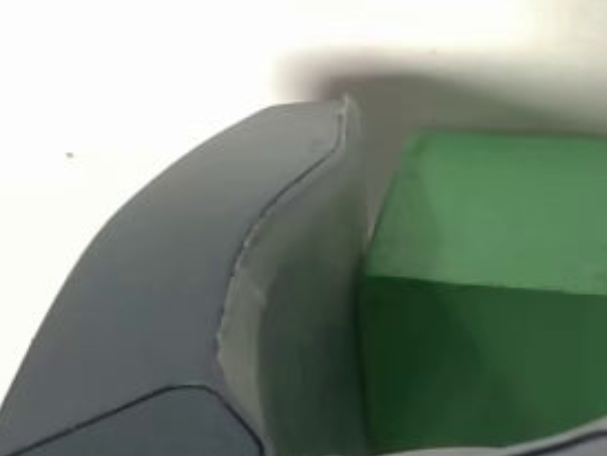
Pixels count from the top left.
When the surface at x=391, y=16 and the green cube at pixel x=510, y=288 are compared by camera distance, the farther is the surface at x=391, y=16.
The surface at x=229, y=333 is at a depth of 8.2 cm.
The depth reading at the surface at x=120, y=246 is 9.3 cm.
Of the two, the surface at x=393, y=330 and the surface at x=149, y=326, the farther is the surface at x=393, y=330.
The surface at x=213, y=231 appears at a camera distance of 9.2 cm.
